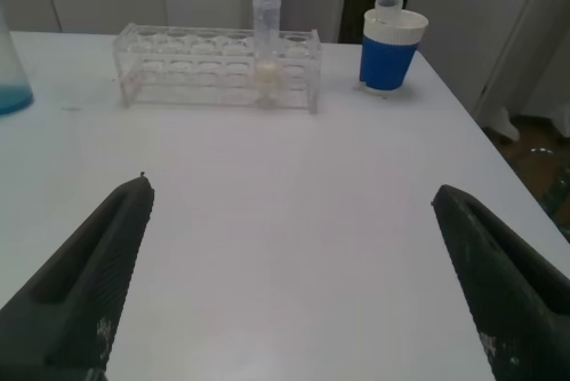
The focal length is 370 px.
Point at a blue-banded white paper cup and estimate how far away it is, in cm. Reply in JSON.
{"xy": [393, 38], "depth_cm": 44.2}
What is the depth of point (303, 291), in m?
0.266
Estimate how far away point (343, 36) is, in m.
1.205
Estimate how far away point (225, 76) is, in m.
0.462
